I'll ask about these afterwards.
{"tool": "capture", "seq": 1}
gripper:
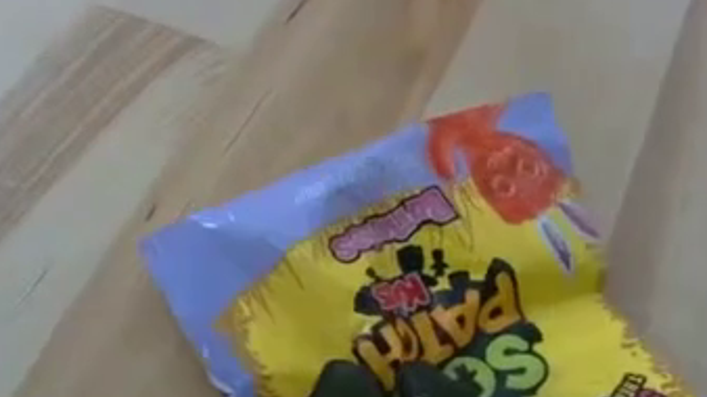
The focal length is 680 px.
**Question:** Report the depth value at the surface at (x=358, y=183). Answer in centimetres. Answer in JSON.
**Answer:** {"result_cm": 12.0}

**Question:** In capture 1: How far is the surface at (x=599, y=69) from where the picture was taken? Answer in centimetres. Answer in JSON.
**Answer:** {"result_cm": 15.1}

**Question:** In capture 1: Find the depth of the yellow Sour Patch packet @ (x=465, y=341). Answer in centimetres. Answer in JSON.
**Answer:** {"result_cm": 11.1}

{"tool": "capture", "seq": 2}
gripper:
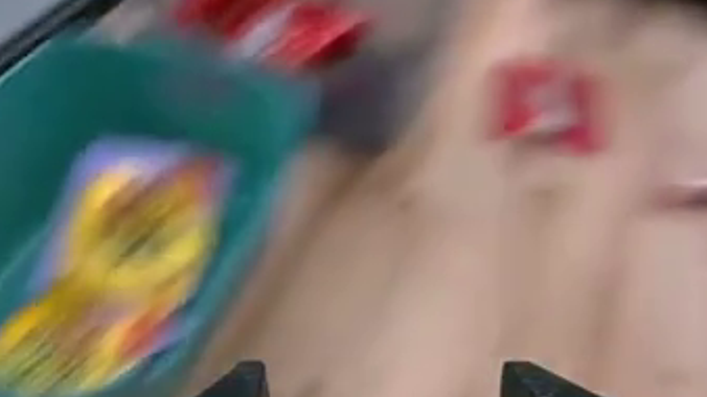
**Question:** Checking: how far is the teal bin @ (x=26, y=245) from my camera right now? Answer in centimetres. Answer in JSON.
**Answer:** {"result_cm": 35.1}

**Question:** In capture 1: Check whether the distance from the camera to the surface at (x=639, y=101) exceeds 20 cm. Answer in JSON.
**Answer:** {"result": false}

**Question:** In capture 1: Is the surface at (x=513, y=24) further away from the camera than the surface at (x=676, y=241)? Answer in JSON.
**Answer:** {"result": true}

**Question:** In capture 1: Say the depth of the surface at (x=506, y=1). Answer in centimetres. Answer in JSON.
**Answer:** {"result_cm": 16.1}

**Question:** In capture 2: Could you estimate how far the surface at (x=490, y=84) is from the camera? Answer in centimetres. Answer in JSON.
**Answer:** {"result_cm": 49.9}

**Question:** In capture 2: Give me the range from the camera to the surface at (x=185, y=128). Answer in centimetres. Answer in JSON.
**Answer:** {"result_cm": 38.0}

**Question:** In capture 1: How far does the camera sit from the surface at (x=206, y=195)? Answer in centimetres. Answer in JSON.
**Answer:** {"result_cm": 13.4}

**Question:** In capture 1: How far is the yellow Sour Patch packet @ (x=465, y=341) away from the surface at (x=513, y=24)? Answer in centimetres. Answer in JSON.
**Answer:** {"result_cm": 8.0}

